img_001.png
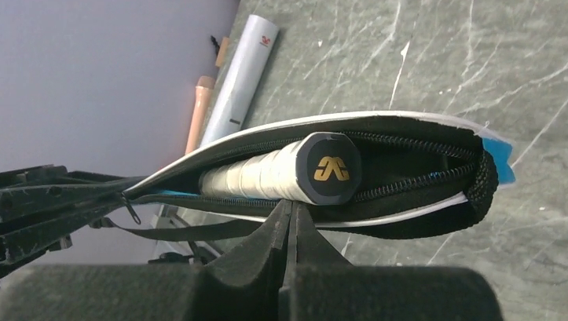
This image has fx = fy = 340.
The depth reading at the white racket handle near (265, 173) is one hundred fifty-eight millimetres.
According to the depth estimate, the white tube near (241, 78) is six hundred eighty-four millimetres from the camera.
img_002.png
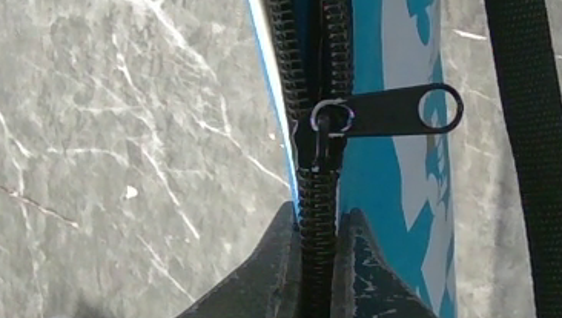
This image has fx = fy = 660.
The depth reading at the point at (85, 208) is five hundred sixty-three millimetres.
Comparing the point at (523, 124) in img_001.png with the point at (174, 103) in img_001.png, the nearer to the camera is the point at (523, 124) in img_001.png.
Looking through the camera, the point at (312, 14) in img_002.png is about one hundred thirteen millimetres away.
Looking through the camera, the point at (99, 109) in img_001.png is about seven hundred forty-eight millimetres away.
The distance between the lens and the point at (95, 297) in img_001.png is thirty-two millimetres.
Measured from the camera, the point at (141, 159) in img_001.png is eight hundred twenty-eight millimetres away.
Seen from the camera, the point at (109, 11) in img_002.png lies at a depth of five hundred twenty-five millimetres.
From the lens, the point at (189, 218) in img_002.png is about five hundred fifteen millimetres away.
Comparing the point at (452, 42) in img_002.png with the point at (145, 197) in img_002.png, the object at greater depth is the point at (145, 197) in img_002.png.
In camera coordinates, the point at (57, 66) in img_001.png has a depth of six hundred eighty-six millimetres.
